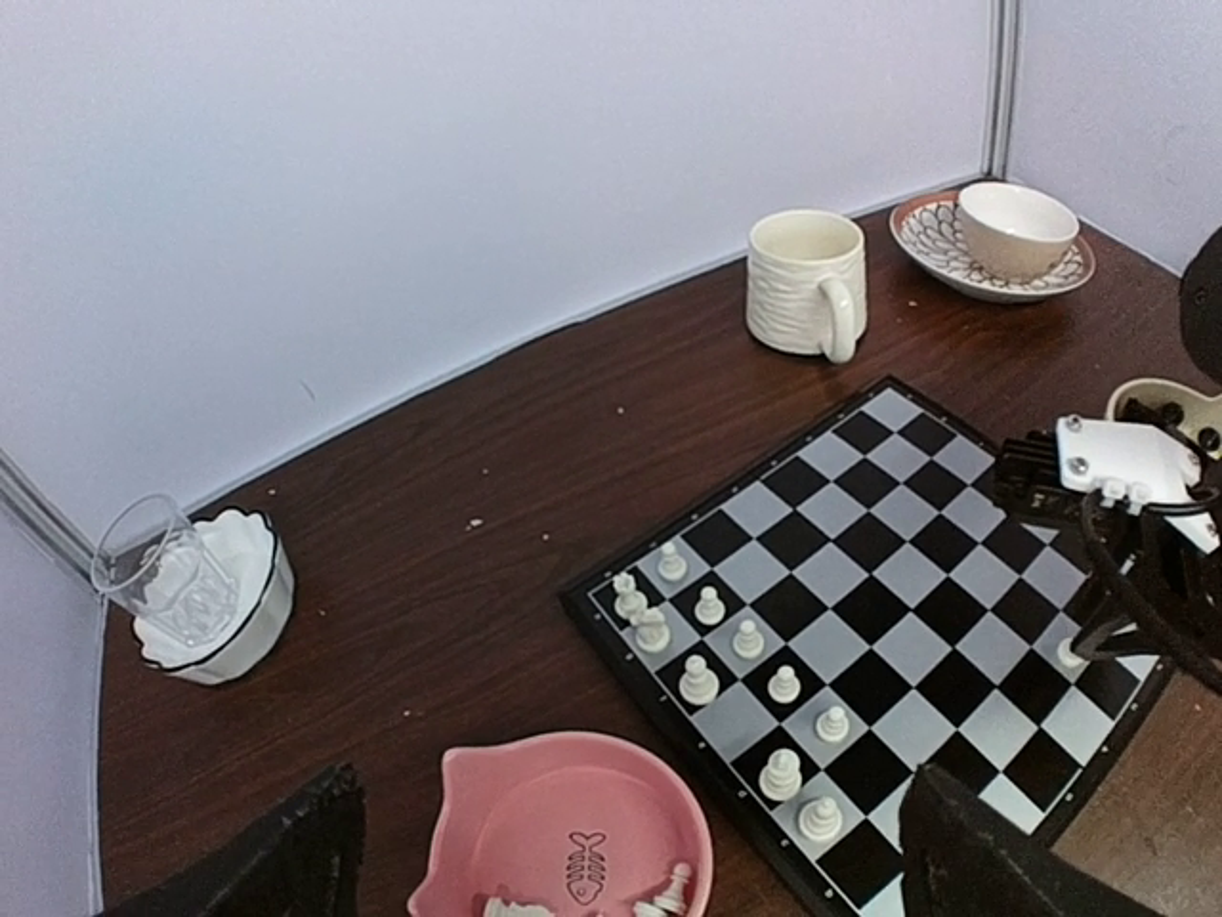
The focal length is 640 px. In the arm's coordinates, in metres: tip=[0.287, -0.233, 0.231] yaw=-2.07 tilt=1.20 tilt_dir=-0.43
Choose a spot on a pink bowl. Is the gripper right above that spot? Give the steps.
Pink bowl: at (554, 803)
Going straight down, the gripper lands: below the picture
Gap right in the picture ≈ -0.074 m
Gap up in the picture ≈ 0.058 m
Picture right, in the arm's axes = (cos(yaw), sin(yaw)) = (cos(-2.07), sin(-2.07)) = (-0.479, -0.878)
Picture up, in the arm's axes = (-sin(yaw), cos(yaw)) = (0.878, -0.479)
Move = gap right × picture right + gap up × picture up = -0.074 × (-0.479, -0.878) + 0.058 × (0.878, -0.479) = (0.086, 0.037) m
Target = tip + move = (0.287, -0.233) + (0.086, 0.037) = (0.373, -0.196) m
Length of the move = √(0.086² + 0.037²) = 0.094 m
Lined up (within 0.02 m)? 0.094 ≥ 0.02, so no
